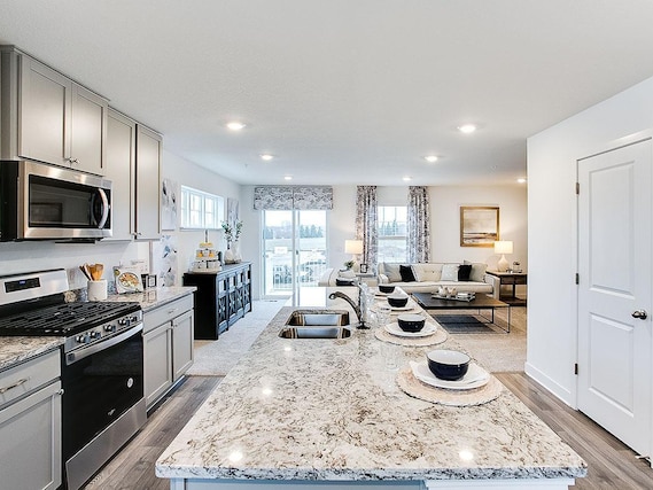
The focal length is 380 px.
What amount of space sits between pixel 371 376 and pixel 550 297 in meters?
2.83

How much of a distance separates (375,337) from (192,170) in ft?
14.2

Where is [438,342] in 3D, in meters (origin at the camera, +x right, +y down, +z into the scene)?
(0.52, 0.45, 1.75)

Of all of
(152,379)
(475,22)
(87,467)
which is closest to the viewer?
(475,22)

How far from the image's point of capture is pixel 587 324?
2932mm

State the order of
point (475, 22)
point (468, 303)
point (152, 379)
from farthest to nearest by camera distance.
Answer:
point (468, 303) > point (152, 379) > point (475, 22)

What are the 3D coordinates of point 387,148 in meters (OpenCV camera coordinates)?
(0.70, -1.11, 4.35)

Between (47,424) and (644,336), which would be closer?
(47,424)

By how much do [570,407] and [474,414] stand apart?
8.84 feet

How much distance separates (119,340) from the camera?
2.38 metres

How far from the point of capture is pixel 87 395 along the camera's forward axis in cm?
212

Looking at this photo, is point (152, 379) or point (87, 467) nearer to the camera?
point (87, 467)

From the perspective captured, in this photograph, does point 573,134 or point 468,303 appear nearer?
point 573,134

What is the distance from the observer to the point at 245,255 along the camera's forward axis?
7906 mm

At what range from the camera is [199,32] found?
1833 millimetres

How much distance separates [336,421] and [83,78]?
2576 millimetres

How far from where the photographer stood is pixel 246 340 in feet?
16.3

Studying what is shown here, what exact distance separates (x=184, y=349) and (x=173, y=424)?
2.71ft

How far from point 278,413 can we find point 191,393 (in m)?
2.71

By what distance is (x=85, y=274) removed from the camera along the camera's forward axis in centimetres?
293

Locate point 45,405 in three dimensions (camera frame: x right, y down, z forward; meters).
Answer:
(-1.34, 0.77, 1.82)

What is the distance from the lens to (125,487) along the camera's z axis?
7.00 ft

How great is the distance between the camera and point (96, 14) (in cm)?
169
